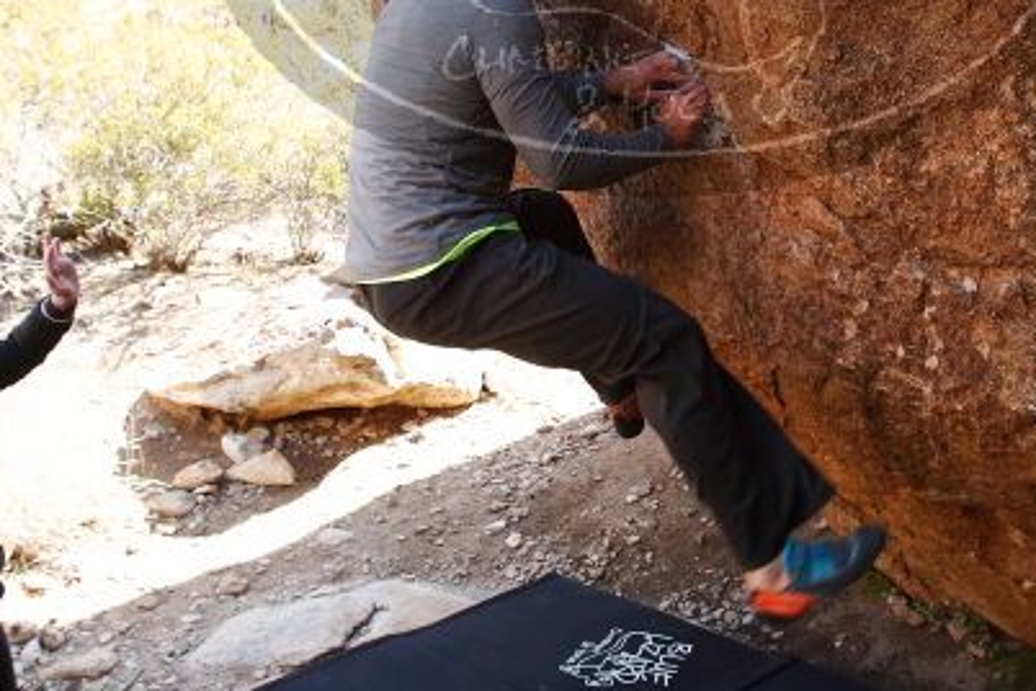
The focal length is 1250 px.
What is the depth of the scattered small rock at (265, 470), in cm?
468.0
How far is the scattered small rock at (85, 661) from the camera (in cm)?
356.1
